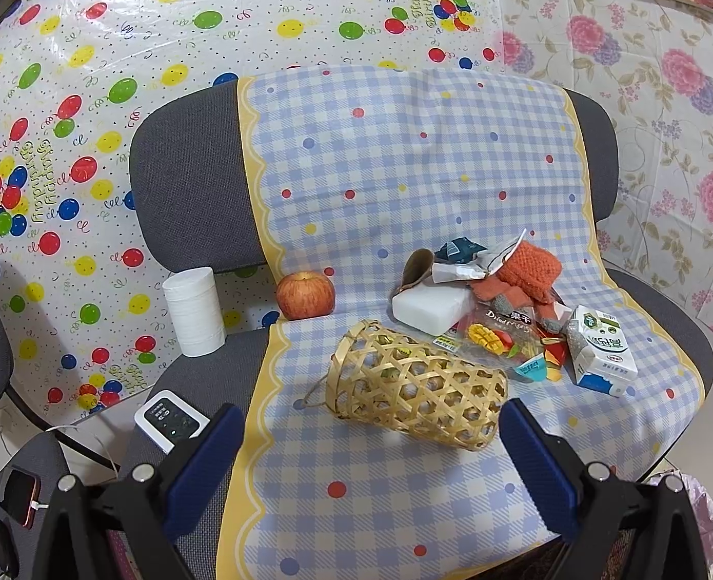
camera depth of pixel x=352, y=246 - 44.4 centimetres
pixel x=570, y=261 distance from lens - 47.4 centimetres
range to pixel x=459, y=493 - 19.9 centimetres
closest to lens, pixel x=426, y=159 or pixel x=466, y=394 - pixel x=466, y=394
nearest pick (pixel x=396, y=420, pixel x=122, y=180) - pixel x=396, y=420
